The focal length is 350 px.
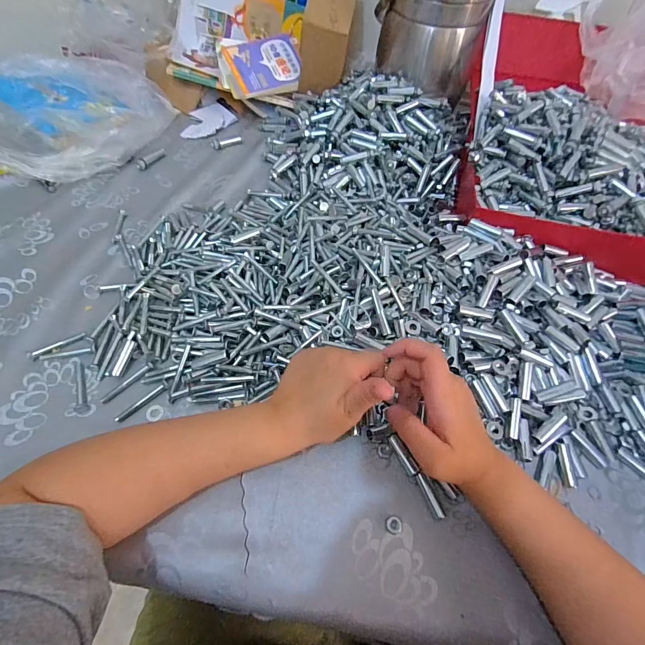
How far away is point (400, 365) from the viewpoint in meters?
0.29

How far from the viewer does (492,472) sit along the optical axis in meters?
0.27

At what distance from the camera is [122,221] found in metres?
0.49

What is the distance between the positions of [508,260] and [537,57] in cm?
49.0

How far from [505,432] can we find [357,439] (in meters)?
0.14

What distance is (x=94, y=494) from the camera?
0.809 ft

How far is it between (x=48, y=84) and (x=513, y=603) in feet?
3.10

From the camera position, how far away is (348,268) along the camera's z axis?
41.2 centimetres

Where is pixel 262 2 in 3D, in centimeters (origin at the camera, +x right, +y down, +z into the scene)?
(-11.1, -59.0, 65.3)

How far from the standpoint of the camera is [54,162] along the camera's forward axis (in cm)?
50.4

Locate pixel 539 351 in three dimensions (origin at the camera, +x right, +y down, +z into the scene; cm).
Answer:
(22.8, 3.0, 37.3)

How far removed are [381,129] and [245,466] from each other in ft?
1.65

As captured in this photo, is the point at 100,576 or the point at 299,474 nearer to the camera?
the point at 100,576

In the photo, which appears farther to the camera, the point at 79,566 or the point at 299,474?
the point at 299,474

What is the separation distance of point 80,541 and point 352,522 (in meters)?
0.20

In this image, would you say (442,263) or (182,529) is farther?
(442,263)

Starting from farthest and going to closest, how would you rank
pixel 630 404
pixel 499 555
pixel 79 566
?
1. pixel 630 404
2. pixel 499 555
3. pixel 79 566

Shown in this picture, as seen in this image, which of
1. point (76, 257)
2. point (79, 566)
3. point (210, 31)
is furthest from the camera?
point (210, 31)

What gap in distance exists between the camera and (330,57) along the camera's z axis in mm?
577

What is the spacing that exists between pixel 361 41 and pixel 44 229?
679mm

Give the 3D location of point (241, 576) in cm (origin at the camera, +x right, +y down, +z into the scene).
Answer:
(-6.4, 20.2, 28.2)

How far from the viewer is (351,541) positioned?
0.30 meters

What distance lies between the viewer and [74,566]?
0.722 ft
